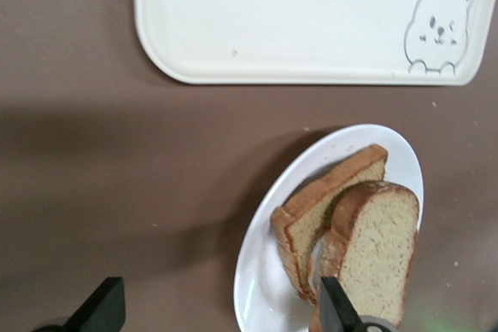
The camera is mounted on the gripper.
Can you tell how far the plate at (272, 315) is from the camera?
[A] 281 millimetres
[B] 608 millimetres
[A]
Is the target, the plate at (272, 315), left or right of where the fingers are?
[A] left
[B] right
[B]
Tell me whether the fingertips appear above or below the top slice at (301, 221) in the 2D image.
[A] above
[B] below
[B]
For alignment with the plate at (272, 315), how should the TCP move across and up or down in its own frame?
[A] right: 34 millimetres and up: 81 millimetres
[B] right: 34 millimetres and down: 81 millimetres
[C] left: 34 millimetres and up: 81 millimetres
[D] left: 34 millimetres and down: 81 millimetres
[B]
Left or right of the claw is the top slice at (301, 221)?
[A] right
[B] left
[A]
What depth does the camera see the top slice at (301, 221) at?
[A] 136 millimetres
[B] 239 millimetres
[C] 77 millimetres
[B]
